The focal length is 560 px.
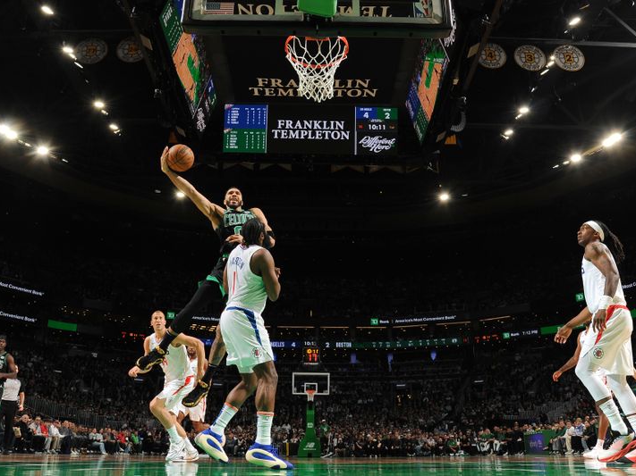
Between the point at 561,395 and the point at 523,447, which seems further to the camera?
the point at 561,395

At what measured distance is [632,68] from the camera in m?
18.6

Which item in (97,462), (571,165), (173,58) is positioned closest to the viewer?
(97,462)

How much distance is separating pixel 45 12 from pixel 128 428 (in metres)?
17.6

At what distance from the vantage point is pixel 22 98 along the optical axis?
66.8 feet

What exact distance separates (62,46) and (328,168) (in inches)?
306

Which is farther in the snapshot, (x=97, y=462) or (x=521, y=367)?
(x=521, y=367)

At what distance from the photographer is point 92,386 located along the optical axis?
95.1ft

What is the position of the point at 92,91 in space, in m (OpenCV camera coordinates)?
(-7.17, -4.66, 17.80)

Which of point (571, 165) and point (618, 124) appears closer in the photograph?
point (618, 124)

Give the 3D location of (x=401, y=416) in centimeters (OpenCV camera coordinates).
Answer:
(469, 1010, 3200)

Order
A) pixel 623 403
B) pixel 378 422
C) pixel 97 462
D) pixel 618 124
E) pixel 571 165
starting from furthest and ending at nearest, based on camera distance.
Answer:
pixel 378 422
pixel 571 165
pixel 618 124
pixel 97 462
pixel 623 403

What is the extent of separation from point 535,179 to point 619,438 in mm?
22215

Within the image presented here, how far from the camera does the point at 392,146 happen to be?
12358 millimetres

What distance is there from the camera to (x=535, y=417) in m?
27.2

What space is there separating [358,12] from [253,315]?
419 centimetres

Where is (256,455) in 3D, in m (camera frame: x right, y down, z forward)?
(-0.48, 1.68, 4.37)

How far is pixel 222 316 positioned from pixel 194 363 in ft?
12.7

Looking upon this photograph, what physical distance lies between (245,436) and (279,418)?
6206mm

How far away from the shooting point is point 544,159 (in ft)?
80.0

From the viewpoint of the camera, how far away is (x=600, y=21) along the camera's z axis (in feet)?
48.2

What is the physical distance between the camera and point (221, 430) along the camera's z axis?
4734 mm

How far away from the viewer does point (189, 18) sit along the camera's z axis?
22.2ft
